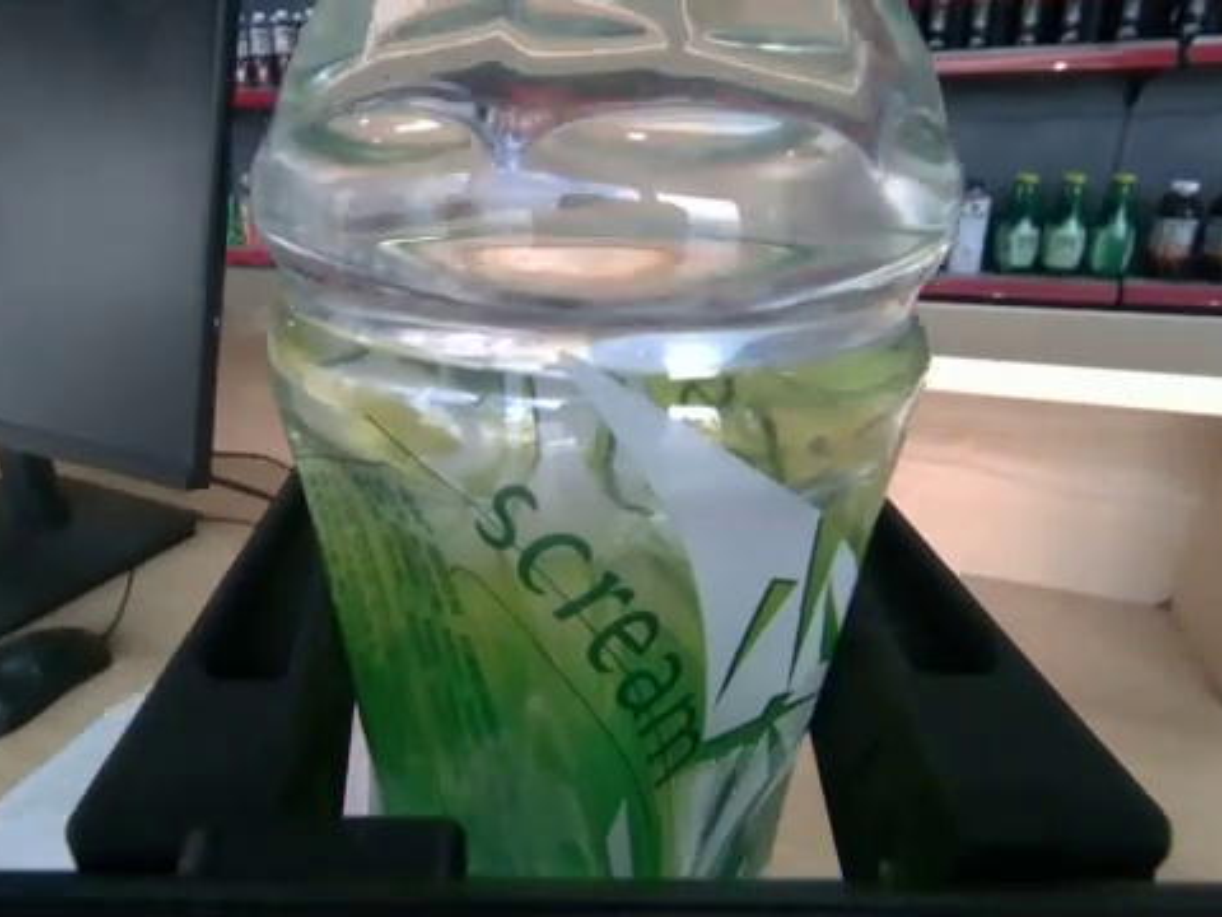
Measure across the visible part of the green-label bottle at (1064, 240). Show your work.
Actual size ≈ 19.1 cm
Edge pixels: (1064, 187), (1064, 273)
Size in pixels = 273 − 187 = 86 px
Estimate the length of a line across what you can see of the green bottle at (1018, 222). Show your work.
Actual size ≈ 20.3 cm
Edge pixels: (1018, 179), (1018, 271)
Size in pixels = 271 − 179 = 92 px
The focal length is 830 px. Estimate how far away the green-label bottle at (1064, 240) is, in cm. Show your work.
Distance from the camera = focal length × actual size / size in pixels = 830 × 19.1 / 86 = 184.3 cm
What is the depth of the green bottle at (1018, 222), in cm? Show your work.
Distance from the camera = focal length × actual size / size in pixels = 830 × 20.3 / 92 = 183.1 cm
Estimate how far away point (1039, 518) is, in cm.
51.1
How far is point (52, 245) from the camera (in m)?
0.44
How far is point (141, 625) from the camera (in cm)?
52.1
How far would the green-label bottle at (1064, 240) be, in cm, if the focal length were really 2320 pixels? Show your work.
Distance from the camera = focal length × actual size / size in pixels = 2320 × 19.1 / 86 = 515.3 cm
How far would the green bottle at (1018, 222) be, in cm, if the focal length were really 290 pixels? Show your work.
Distance from the camera = focal length × actual size / size in pixels = 290 × 20.3 / 92 = 64.0 cm
